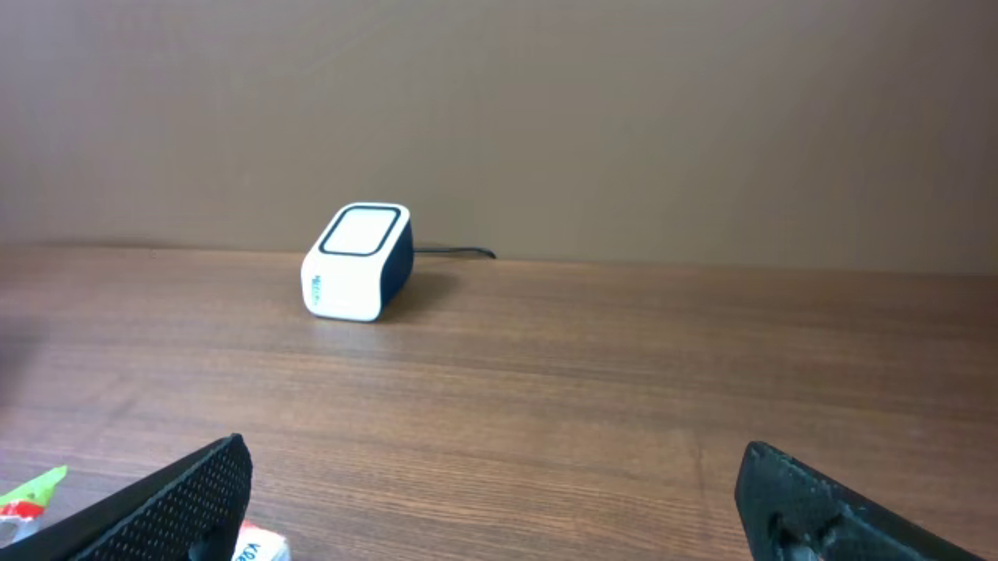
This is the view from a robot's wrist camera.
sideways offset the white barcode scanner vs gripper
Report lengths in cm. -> left 13.6 centimetres
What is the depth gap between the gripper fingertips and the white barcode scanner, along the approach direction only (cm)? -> about 39.0 centimetres
